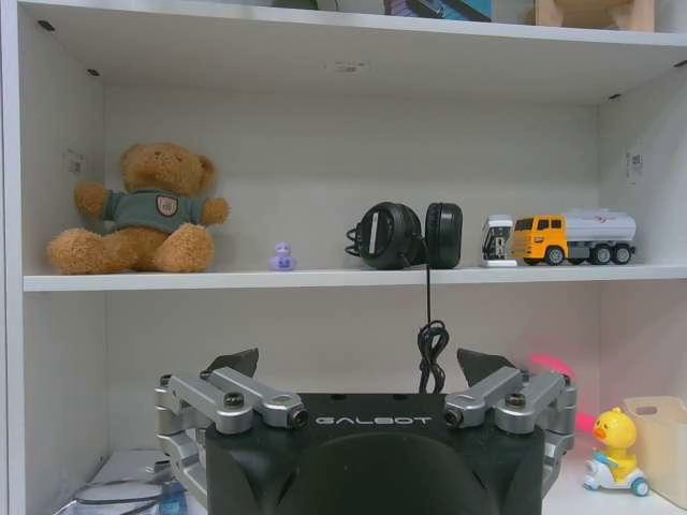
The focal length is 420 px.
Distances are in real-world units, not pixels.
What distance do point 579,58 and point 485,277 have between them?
1.254ft

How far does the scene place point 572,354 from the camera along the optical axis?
2.787 feet

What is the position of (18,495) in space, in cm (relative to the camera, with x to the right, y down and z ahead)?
(-38.3, 28.0, 50.2)

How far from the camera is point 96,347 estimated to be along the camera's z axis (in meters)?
0.69

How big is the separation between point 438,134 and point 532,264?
30.0 cm

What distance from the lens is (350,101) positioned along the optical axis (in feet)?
2.58

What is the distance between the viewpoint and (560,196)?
844 millimetres

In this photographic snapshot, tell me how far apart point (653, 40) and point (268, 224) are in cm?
66.1

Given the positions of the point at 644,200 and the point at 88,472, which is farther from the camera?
the point at 644,200

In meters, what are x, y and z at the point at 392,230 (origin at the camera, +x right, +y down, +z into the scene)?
(0.074, -0.043, 0.582)

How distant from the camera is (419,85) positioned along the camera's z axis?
2.435 feet

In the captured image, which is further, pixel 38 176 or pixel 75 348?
pixel 75 348

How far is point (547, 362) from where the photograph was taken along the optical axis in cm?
77.3

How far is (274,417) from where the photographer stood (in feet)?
0.43

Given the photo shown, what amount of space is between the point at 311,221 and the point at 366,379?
1.029 feet

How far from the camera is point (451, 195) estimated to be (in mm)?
815

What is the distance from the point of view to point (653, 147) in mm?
726

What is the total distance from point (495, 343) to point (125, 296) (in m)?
0.70

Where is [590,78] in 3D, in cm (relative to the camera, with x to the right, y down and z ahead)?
(43.6, -31.6, 72.1)

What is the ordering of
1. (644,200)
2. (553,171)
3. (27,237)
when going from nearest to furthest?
(27,237)
(644,200)
(553,171)

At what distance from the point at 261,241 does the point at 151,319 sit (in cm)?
23.7

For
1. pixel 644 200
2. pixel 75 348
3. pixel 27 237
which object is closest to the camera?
pixel 27 237

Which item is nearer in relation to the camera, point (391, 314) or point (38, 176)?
point (38, 176)
